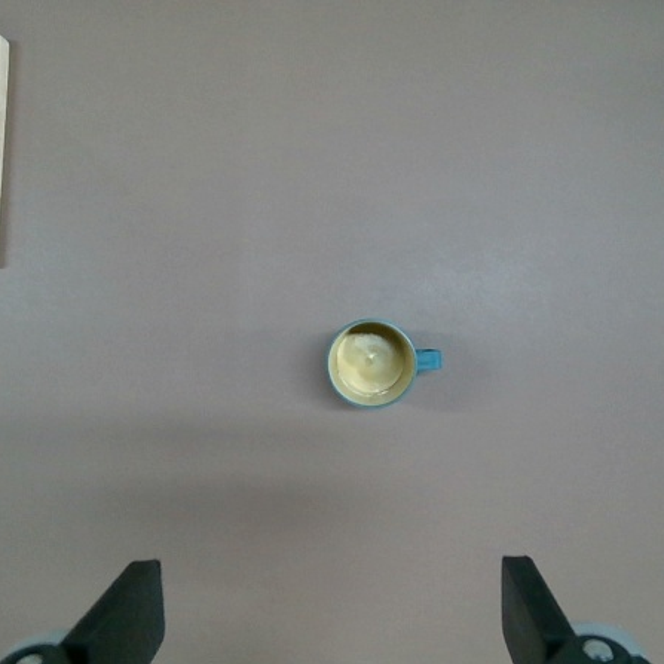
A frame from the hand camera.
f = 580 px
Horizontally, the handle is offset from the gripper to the right.
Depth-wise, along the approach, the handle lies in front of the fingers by 43.6 centimeters.
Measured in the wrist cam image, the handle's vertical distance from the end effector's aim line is 1.1 centimeters up.
